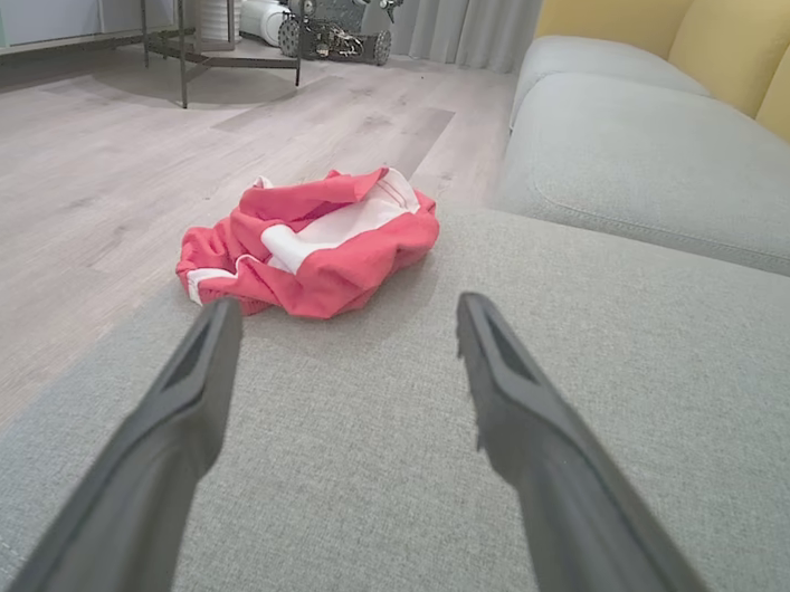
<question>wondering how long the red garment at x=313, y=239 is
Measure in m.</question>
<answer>Approx. 0.188m</answer>
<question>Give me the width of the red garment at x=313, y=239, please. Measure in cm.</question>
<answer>Approx. 9.0cm</answer>
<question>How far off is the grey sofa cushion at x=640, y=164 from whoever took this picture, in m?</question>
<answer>Approx. 0.782m</answer>
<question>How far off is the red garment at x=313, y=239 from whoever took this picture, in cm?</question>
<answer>Approx. 35.7cm</answer>
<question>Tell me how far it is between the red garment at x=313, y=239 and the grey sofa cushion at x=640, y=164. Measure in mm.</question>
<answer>Approx. 631mm</answer>
